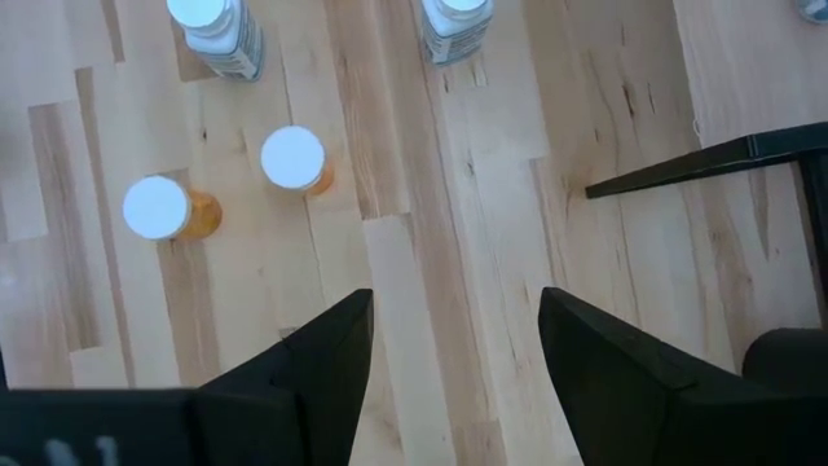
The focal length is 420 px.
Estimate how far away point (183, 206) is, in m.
0.296
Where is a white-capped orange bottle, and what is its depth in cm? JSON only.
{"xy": [171, 211], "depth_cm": 29.5}
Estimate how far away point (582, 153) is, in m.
0.376
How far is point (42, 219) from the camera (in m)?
0.355
